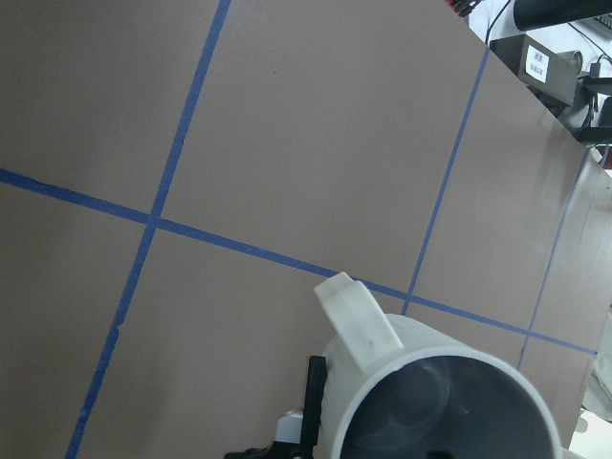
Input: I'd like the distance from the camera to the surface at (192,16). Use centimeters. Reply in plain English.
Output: The camera sees the surface at (192,16) at a depth of 40.9cm.
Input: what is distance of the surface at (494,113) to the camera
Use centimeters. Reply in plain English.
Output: Measured from the camera, the surface at (494,113) is 71.3cm away.
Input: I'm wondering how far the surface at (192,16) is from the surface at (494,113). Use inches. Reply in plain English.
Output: Measured in 3D, the distance from the surface at (494,113) to the surface at (192,16) is 20.0in.
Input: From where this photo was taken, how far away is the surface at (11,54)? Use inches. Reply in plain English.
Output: The surface at (11,54) sits 13.1in from the camera.
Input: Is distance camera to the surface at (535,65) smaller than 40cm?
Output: No.
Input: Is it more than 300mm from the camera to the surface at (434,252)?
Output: Yes.
